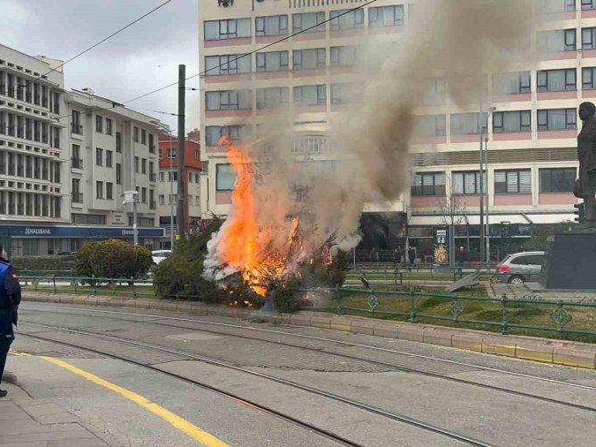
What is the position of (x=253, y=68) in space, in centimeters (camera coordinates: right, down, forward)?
(-120, -422, 1657)

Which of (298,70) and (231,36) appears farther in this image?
(231,36)

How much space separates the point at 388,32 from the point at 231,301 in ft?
26.8

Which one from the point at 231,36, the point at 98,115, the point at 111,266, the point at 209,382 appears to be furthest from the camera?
the point at 98,115

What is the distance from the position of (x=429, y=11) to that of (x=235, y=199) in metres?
7.18

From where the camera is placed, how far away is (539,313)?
40.1ft

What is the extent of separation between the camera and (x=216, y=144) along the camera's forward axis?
18800mm

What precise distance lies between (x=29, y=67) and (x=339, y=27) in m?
45.3

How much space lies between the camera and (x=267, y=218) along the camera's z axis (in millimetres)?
16527

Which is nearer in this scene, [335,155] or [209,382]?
[209,382]

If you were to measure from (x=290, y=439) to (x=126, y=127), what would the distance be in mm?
64591

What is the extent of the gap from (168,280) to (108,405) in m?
12.0

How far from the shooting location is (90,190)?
60.7 metres

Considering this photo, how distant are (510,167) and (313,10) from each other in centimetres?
3293

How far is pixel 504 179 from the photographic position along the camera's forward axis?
147ft

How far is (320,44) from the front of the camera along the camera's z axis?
15.2m

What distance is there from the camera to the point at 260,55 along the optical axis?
16.4 meters

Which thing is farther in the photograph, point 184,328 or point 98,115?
point 98,115

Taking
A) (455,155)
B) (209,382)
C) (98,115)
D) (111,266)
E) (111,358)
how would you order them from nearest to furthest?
(209,382) → (111,358) → (111,266) → (455,155) → (98,115)

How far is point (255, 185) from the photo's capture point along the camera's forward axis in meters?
16.9

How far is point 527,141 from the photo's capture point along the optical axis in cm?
4387

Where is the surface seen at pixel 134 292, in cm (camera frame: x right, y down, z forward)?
(-543, 230, 2022)

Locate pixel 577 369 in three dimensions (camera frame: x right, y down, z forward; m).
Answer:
(4.27, 2.24, 9.34)
